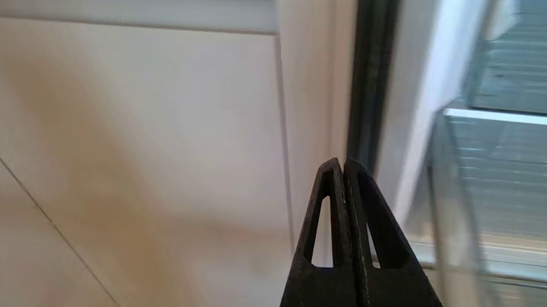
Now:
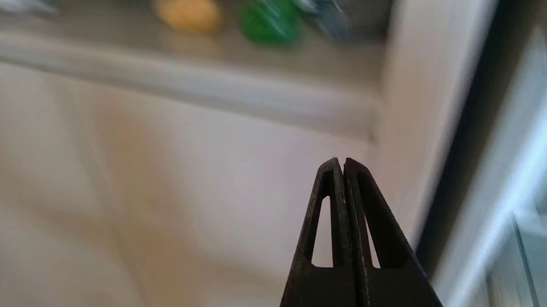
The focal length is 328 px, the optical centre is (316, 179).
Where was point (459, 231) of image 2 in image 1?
[388, 132]
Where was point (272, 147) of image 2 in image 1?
[158, 64]
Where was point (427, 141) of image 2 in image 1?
[332, 22]
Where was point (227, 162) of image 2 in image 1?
[114, 94]
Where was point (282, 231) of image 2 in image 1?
[201, 169]
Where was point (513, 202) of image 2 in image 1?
[439, 84]
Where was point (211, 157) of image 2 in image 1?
[94, 91]
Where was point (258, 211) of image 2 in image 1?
[168, 151]
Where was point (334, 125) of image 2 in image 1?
[221, 20]
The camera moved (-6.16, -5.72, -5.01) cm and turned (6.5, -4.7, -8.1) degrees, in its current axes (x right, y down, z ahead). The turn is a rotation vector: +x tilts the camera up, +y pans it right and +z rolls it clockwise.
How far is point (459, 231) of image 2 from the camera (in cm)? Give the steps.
Same point in image 1: (388, 132)
Lens distortion: small
Without the rotation = (388, 132) rotated by (-6.5, 4.7, 8.1) degrees = (419, 181)
Shift in y = 181 - 231 = -50 px
Pixels from centre = 181 - 179 = 2 px
Depth = (focal length * move down - pixels from centre * move ahead) / shift = (328 * (-5.72) - 2 * (-5.01)) / (-50) = (-1876.16 - (-10.02)) / (-50) = -1866.14 / (-50) = 37.3 cm
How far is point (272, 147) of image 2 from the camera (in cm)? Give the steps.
Same point in image 1: (158, 64)
Lens distortion: small
Without the rotation = (158, 64) rotated by (-6.5, 4.7, 8.1) degrees = (209, 90)
Shift in x = 209 - 272 = -63 px
Pixels from centre = 209 - 316 = -107 px
Depth = (focal length * move right - pixels from centre * move ahead) / shift = (328 * (-6.16) - (-107) * (-5.01)) / (-63) = (-2020.48 - 536.07) / (-63) = -2556.55 / (-63) = 40.6 cm
